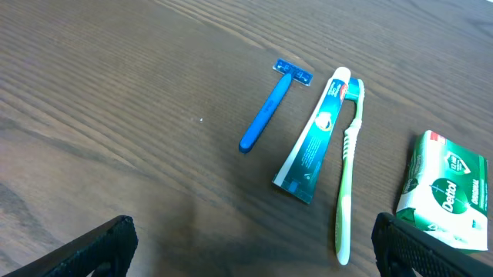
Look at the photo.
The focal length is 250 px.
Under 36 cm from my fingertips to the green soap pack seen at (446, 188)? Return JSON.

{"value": true}

